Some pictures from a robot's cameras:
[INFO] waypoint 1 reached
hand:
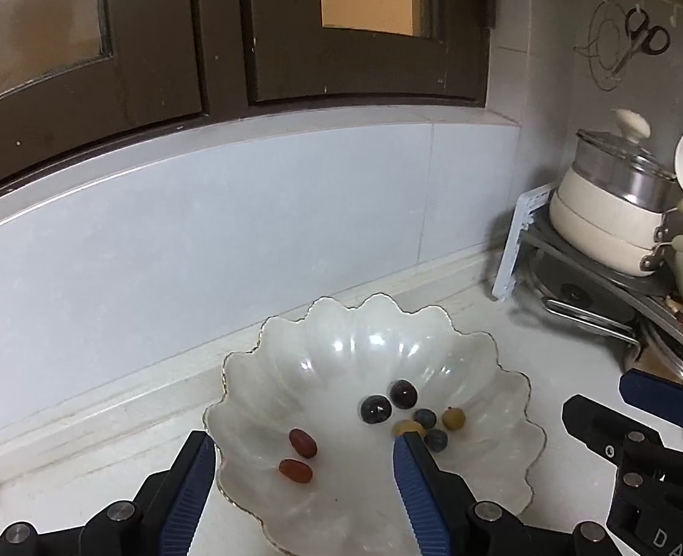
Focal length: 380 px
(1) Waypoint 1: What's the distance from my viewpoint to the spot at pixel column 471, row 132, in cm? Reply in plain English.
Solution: That's 41.8 centimeters.
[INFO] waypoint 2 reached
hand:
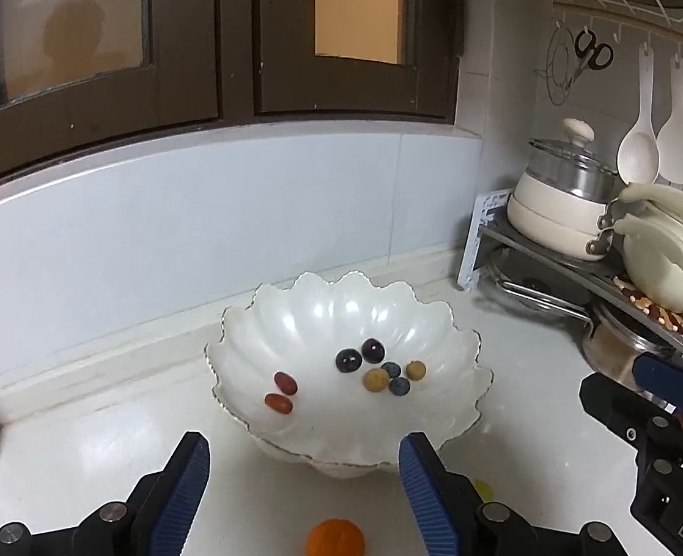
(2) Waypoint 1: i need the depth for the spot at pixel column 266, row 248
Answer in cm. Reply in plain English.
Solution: 34.2 centimeters, roughly.
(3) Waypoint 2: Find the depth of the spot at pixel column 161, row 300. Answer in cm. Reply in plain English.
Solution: It's 39.1 centimeters away.
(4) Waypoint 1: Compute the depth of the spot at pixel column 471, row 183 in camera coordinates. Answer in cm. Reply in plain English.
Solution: I'd say 46.4 centimeters.
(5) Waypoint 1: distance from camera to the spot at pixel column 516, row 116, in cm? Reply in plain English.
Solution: Depth: 46.9 centimeters.
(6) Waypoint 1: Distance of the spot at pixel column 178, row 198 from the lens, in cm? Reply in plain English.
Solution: Maybe 27.0 centimeters.
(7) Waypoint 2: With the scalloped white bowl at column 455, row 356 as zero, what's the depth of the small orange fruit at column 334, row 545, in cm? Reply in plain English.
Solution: Just about -18.0 centimeters.
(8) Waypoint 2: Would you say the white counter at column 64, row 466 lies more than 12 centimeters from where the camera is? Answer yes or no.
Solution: Yes.
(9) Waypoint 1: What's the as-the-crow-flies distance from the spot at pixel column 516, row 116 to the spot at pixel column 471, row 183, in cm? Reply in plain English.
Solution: Best guess: 14.3 centimeters.
